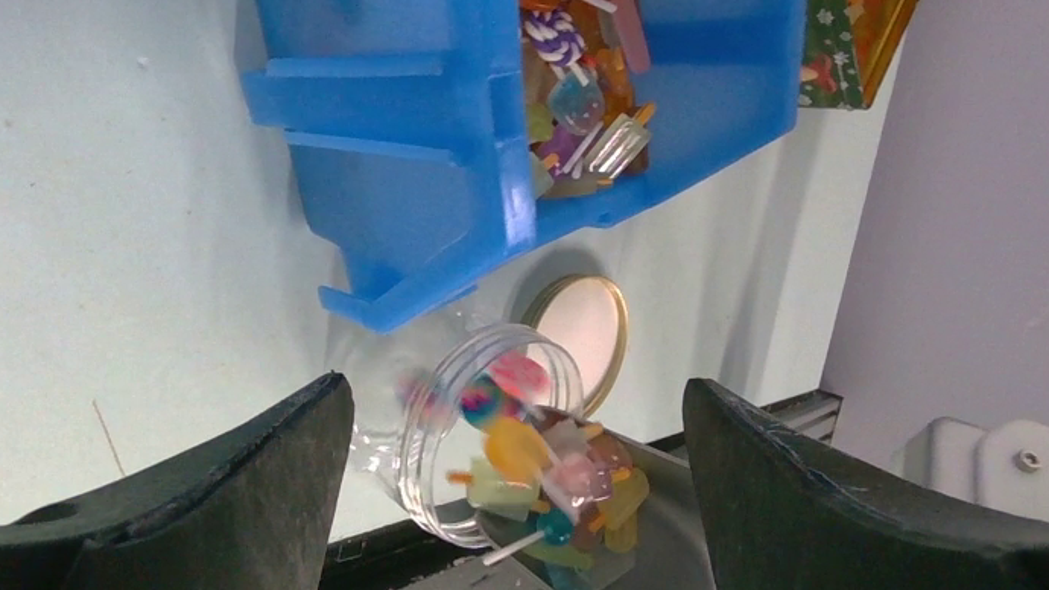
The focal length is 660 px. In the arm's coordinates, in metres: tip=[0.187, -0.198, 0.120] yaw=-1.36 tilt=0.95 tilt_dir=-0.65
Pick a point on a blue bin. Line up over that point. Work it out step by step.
Blue bin: at (388, 85)
Spot straight below the gripper: (269, 290)
Error right in the picture ≈ -0.004 m
Error up in the picture ≈ 0.067 m
Picture right, in the arm's axes = (cos(yaw), sin(yaw)) = (cos(-1.36), sin(-1.36)) = (0.209, -0.978)
Picture up, in the arm's axes = (-sin(yaw), cos(yaw)) = (0.978, 0.209)
Move = error right × picture right + error up × picture up = -0.004 × (0.209, -0.978) + 0.067 × (0.978, 0.209) = (0.065, 0.018) m
Goal = tip + move = (0.187, -0.198) + (0.065, 0.018) = (0.252, -0.180) m
Distance to move = √(0.065² + 0.018²) = 0.067 m
Lined up before moving (within 0.02 m)? 0.067 ≥ 0.02, so no
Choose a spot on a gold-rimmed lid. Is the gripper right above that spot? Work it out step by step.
Gold-rimmed lid: at (575, 314)
Spot straight below the gripper: (269, 290)
Error right in the picture ≈ 0.163 m
Error up in the picture ≈ -0.047 m
Picture right, in the arm's axes = (cos(yaw), sin(yaw)) = (cos(-1.36), sin(-1.36)) = (0.209, -0.978)
Picture up, in the arm's axes = (-sin(yaw), cos(yaw)) = (0.978, 0.209)
Move = error right × picture right + error up × picture up = 0.163 × (0.209, -0.978) + (-0.047) × (0.978, 0.209) = (-0.012, -0.169) m
Goal = tip + move = (0.187, -0.198) + (-0.012, -0.169) = (0.175, -0.367) m
Distance to move = √((-0.012)² + (-0.169)²) = 0.169 m
Lined up (within 0.02 m)? 0.169 ≥ 0.02, so no
